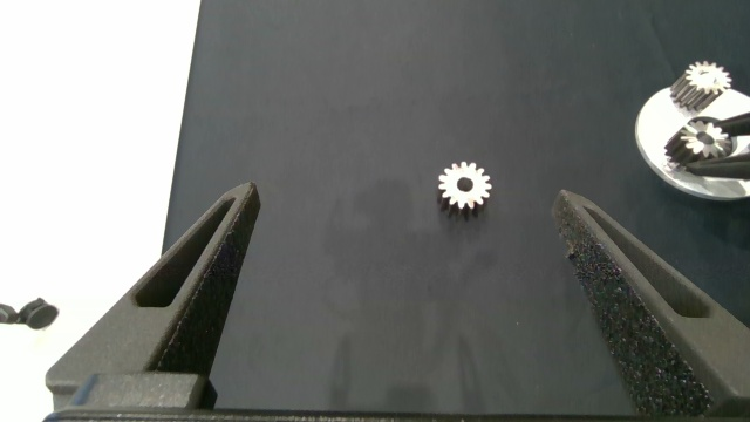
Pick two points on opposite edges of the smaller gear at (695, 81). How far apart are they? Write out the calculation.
True size: about 4.0 cm
Edges: (685, 71), (713, 99)
Apparent size = sqrt((713 - 685)^2 + (99 - 71)^2) = 40 px
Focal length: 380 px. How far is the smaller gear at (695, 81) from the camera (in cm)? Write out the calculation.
Distance from the camera = focal length * true size / apparent size = 380 * 4.0 / 40 = 38.0 cm
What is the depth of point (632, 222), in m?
0.379
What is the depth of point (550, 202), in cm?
39.3
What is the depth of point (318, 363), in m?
0.349
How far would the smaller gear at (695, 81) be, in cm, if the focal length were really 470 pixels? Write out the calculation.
Distance from the camera = focal length * true size / apparent size = 470 * 4.0 / 40 = 47.0 cm
